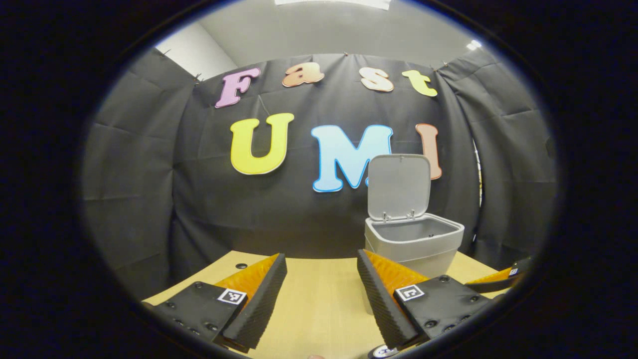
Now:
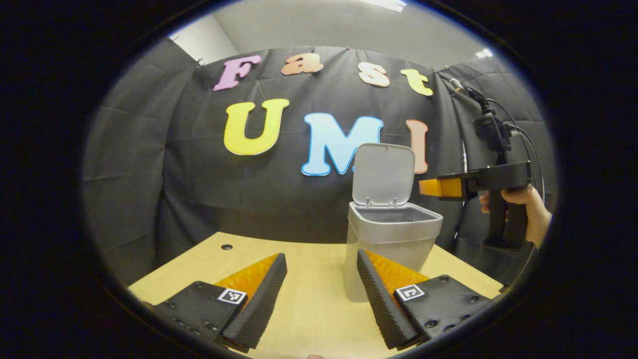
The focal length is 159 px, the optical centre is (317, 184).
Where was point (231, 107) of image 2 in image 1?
[235, 125]
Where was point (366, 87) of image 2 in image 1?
[370, 93]
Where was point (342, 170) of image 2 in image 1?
[354, 184]
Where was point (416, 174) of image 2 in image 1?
[431, 181]
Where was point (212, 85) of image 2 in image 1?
[214, 101]
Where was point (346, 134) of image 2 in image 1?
[355, 146]
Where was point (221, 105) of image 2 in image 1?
[225, 123]
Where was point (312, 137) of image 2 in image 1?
[321, 151]
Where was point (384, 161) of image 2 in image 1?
[398, 173]
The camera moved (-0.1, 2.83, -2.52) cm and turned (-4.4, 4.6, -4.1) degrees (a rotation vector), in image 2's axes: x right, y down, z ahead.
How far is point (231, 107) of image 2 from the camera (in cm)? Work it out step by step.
In image 1: (235, 125)
Lens distortion: too large to triangulate
Depth ~ 73.2 cm
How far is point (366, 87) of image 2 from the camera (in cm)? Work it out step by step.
In image 1: (370, 93)
Lens distortion: too large to triangulate
Depth ~ 78.5 cm
